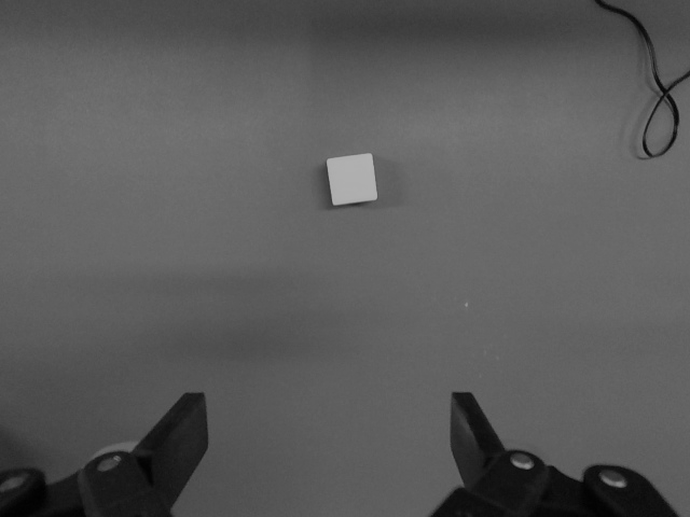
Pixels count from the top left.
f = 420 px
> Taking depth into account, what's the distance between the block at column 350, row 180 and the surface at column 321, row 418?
roughly 13.1 in
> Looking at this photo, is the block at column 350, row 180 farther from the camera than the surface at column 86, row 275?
no
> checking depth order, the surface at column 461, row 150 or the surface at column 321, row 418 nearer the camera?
the surface at column 461, row 150
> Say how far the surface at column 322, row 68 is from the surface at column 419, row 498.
roughly 23.5 in
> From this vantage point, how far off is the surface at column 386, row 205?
roughly 20.0 in
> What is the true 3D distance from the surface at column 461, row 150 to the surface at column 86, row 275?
roughly 19.6 in
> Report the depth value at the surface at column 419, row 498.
roughly 23.8 in
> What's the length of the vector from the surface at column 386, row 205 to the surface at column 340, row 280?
roughly 4.4 in
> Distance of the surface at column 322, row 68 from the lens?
roughly 18.6 in
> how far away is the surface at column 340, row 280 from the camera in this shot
roughly 20.9 in
